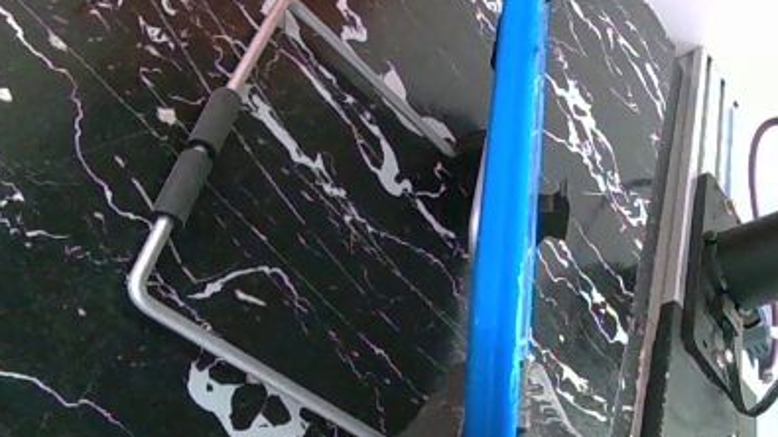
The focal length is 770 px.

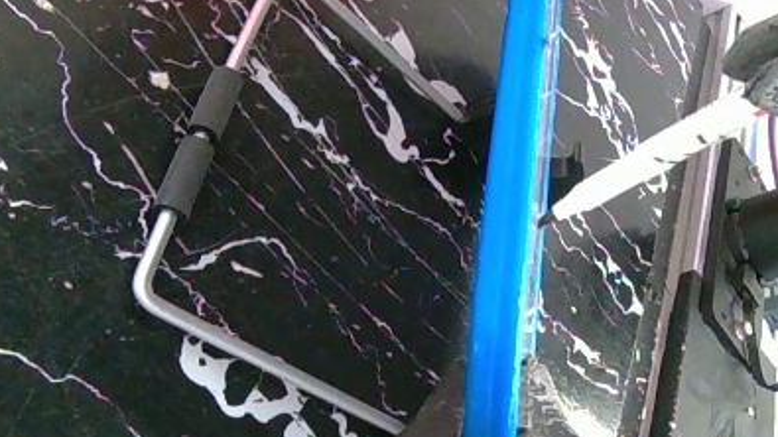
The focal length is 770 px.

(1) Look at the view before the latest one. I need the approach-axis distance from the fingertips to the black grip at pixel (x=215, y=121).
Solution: Approximately 5.1 in.
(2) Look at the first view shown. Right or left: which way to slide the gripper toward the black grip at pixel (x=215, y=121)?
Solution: Looks like left.
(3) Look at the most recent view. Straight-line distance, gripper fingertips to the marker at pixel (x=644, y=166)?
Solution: Around 4.0 in, I'd say.
